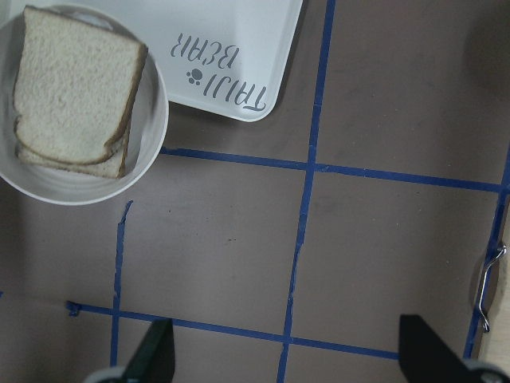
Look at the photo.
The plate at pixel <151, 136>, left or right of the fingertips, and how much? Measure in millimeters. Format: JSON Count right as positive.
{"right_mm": -120}
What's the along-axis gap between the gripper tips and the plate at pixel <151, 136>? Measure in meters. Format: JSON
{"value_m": 0.227}
